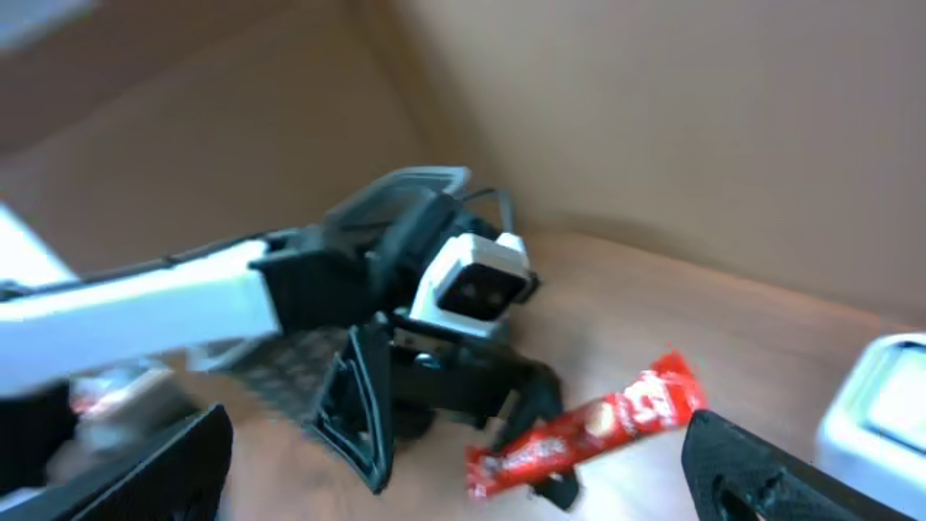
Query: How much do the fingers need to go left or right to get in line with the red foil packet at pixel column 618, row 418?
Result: Close to 2.7 in right.
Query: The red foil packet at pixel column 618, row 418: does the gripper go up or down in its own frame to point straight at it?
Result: Shift down.
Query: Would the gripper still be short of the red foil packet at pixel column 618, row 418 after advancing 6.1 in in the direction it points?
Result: no
